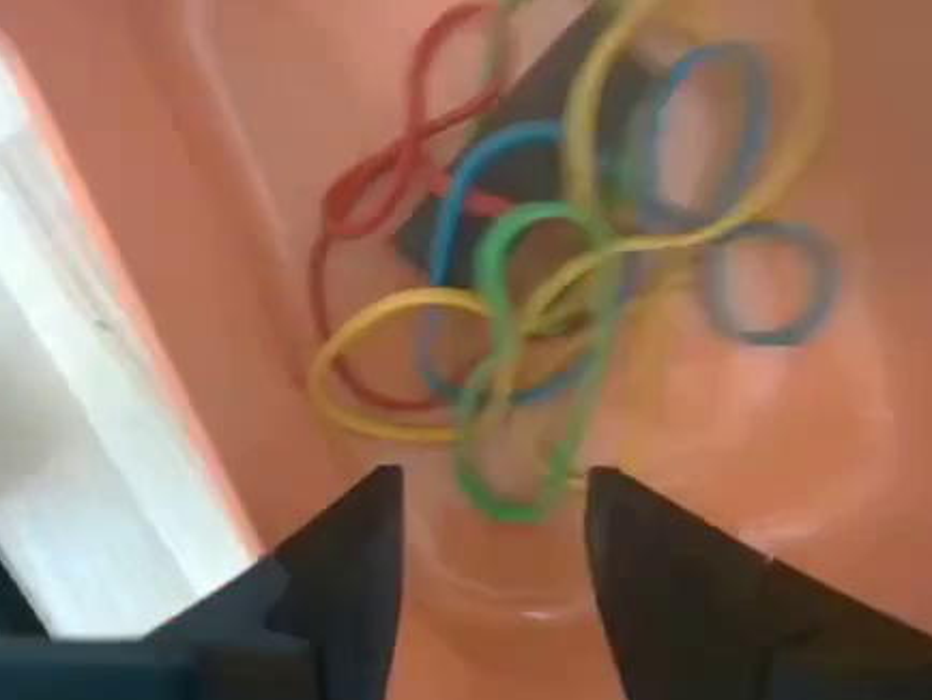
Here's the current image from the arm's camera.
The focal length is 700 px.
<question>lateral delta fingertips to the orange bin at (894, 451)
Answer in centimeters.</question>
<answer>Maybe 9.4cm right.</answer>
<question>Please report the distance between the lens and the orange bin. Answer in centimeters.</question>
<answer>I'd estimate 15.5cm.</answer>
